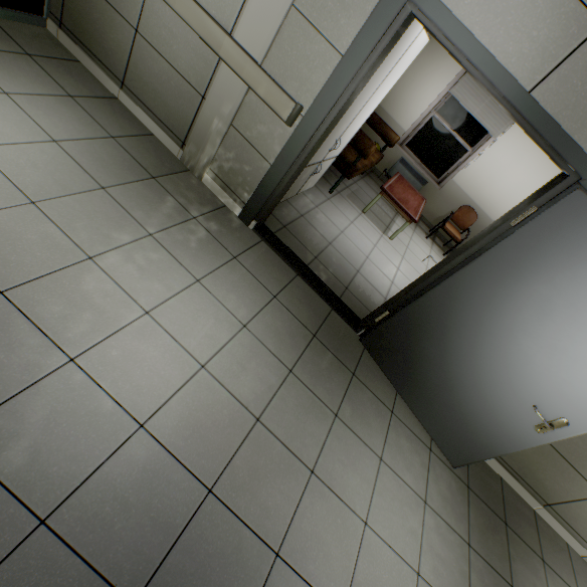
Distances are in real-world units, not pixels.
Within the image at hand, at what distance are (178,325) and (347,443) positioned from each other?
1.52 meters

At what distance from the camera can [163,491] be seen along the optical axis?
1.61m

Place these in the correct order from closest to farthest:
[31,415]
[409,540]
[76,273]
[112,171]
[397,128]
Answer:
[31,415]
[76,273]
[409,540]
[112,171]
[397,128]

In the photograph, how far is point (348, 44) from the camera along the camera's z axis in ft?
7.38

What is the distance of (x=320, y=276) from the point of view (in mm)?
3512

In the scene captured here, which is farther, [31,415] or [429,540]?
[429,540]

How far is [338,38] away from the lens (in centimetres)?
226

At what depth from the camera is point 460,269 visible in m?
2.49

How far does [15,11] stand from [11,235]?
261 centimetres

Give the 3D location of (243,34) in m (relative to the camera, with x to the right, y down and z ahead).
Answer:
(-0.38, -1.99, 2.48)

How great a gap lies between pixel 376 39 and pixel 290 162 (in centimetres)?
103

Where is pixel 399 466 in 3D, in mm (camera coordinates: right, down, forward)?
(864, 1409, 2592)

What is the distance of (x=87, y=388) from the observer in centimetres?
167

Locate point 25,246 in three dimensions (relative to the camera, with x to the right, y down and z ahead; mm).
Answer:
(-1553, -271, 1904)

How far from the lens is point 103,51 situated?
3098mm

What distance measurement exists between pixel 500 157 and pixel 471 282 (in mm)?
5185

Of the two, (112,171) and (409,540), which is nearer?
(409,540)

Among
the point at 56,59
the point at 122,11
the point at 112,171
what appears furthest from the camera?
the point at 56,59

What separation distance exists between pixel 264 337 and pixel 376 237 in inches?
127

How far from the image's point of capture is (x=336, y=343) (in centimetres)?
302

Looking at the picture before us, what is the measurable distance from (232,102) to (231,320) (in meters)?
1.86

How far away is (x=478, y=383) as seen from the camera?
261 centimetres

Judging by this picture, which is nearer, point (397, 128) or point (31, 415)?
point (31, 415)
